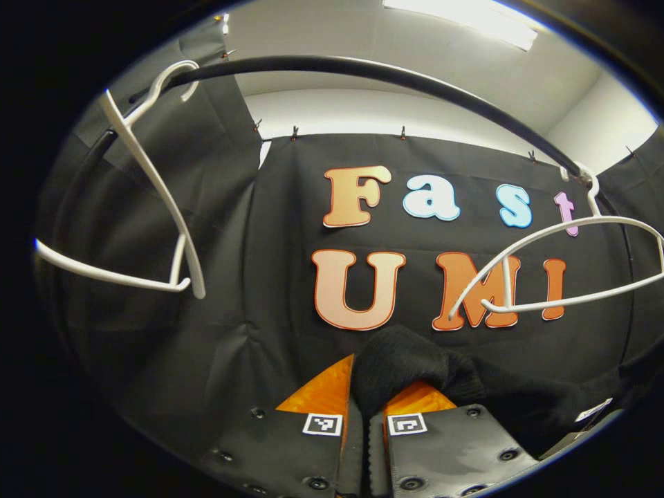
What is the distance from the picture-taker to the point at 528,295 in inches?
22.39

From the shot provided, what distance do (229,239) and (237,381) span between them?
1.974ft

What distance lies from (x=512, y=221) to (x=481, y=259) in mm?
253

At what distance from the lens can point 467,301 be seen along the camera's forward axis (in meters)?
0.625

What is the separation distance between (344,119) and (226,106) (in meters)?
0.937

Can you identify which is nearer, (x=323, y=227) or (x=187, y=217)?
(x=187, y=217)

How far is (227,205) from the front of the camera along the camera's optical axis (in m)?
0.773

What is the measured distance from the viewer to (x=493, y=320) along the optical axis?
0.575 m

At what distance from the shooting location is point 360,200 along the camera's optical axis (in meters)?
0.841

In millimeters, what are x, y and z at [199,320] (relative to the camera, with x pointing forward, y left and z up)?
(590, 439, -253)

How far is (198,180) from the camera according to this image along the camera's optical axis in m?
0.602

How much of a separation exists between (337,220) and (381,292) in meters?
0.342

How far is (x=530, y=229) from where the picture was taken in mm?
638

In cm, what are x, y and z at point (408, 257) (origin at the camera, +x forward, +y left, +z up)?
(73.5, -26.4, -3.4)

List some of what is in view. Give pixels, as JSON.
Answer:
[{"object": "black knitted garment", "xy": [402, 360]}, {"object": "black rail", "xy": [367, 68]}, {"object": "white plastic hanger", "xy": [568, 266]}]

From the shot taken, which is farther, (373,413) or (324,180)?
(324,180)

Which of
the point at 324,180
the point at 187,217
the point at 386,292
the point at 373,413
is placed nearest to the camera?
the point at 373,413

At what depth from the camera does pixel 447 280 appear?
676 mm
